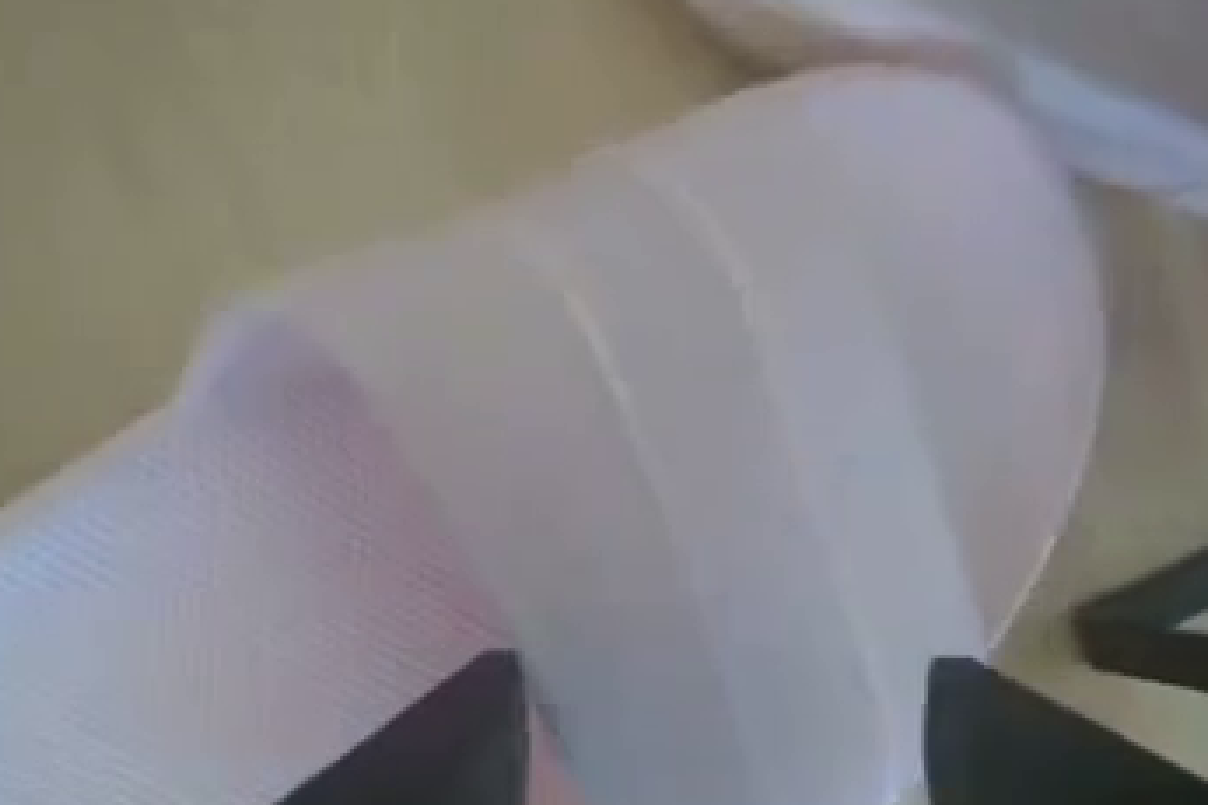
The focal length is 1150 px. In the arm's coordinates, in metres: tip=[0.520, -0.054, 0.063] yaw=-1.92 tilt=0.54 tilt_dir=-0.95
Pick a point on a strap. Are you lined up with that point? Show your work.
Strap: pixel (723, 446)
Spot straight below the gripper: (642, 722)
Offset right in the image ≈ 0.010 m
Offset up in the image ≈ 0.033 m
Image right, in the arm's axes = (cos(yaw), sin(yaw)) = (cos(-1.92), sin(-1.92)) = (-0.342, -0.940)
Image up, in the arm's axes = (-sin(yaw), cos(yaw)) = (0.940, -0.342)
Move = offset right * image right + offset up * image up = 0.010 * (-0.342, -0.940) + 0.033 * (0.940, -0.342) = (0.028, -0.021) m
Target = tip + move = (0.520, -0.054) + (0.028, -0.021) = (0.548, -0.075) m
Length of the move = sqrt(0.028^2 + (-0.021)^2) = 0.035 m
Lined up (within 0.02 m)? 0.035 >= 0.02, so no
